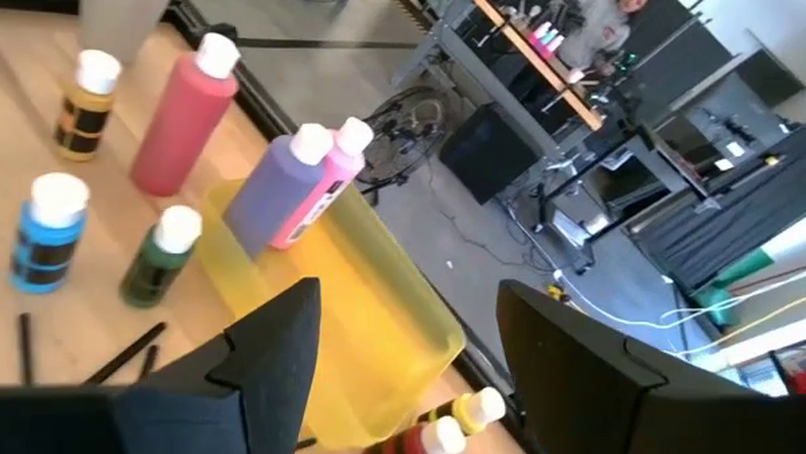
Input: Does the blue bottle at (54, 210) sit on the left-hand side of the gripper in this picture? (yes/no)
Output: yes
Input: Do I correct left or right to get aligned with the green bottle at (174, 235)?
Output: left
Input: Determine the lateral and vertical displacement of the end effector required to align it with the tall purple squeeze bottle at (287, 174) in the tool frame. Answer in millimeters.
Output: left: 78 mm / down: 28 mm
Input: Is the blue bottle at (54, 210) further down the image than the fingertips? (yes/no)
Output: no
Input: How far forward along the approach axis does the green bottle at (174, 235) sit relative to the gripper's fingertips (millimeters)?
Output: 174 mm
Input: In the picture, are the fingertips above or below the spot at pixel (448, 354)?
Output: above
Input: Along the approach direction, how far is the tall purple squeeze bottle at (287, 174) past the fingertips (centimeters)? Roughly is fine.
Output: 23 cm
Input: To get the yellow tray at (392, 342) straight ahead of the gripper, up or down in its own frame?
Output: down
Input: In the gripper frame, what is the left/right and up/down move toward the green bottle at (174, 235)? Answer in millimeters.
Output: left: 144 mm / down: 54 mm
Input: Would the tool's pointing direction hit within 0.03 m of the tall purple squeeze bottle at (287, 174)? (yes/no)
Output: no
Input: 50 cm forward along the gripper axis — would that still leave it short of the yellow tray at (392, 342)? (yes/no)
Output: no
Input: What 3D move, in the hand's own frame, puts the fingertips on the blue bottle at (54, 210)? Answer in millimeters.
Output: left: 198 mm / down: 27 mm / forward: 145 mm
